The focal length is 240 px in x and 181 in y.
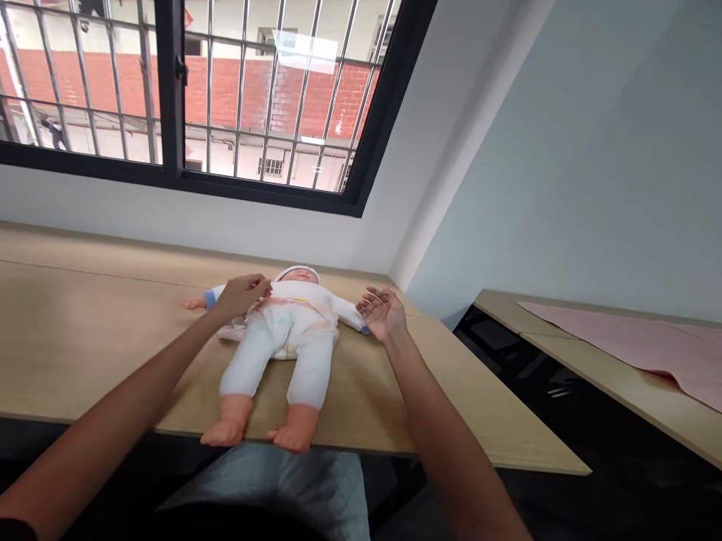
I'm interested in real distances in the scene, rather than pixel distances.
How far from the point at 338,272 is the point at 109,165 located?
963mm

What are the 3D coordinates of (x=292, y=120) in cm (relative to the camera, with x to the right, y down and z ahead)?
(-105.6, -305.6, 352.3)

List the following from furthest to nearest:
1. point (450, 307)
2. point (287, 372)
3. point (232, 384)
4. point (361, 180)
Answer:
point (450, 307), point (361, 180), point (287, 372), point (232, 384)

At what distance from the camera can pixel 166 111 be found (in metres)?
0.654

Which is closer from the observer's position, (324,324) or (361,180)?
(324,324)

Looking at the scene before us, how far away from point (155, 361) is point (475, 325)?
122.0 cm

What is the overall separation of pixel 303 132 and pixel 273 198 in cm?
430.5

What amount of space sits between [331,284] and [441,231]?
0.432 meters

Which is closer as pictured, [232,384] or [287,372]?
[232,384]

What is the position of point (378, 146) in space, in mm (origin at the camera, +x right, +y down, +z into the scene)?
(49, -537, 807)

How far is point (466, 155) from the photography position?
747mm

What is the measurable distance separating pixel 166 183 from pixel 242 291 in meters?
0.763

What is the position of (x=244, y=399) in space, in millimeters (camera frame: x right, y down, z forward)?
(-144, 213, 274)

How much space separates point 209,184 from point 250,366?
85.2 centimetres

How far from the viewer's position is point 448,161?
2.665 feet

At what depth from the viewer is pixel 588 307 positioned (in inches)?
52.86

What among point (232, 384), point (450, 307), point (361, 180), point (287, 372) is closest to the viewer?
point (232, 384)

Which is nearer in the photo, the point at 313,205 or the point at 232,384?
the point at 232,384

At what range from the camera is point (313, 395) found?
1.006ft

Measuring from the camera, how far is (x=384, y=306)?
1.540ft

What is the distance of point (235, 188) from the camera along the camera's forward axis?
796 mm

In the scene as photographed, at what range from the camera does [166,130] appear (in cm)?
67.8

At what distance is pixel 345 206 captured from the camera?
897 mm
